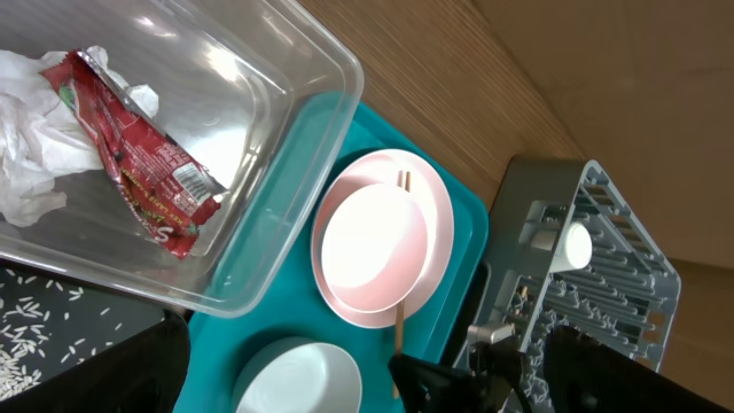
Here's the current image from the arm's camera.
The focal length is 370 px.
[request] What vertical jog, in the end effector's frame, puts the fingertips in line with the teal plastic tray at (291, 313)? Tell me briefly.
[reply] Move 17.4 cm down.
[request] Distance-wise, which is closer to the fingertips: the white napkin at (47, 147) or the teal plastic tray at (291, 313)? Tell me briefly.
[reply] That would be the white napkin.
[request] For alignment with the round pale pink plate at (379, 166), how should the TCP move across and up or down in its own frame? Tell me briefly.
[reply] Go 1.0 cm right and 5.8 cm down.
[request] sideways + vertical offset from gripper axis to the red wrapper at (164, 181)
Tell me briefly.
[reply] Move 14.3 cm left and 2.6 cm down.
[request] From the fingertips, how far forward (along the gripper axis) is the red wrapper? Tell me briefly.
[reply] The red wrapper: 17.1 cm.
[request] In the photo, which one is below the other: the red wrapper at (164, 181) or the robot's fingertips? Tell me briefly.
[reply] In the photo, the robot's fingertips are below the red wrapper at (164, 181).
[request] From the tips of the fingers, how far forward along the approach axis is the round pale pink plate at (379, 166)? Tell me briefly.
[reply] Looks like 29.1 cm.
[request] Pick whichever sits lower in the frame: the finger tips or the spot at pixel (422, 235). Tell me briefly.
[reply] The finger tips are lower in the frame.
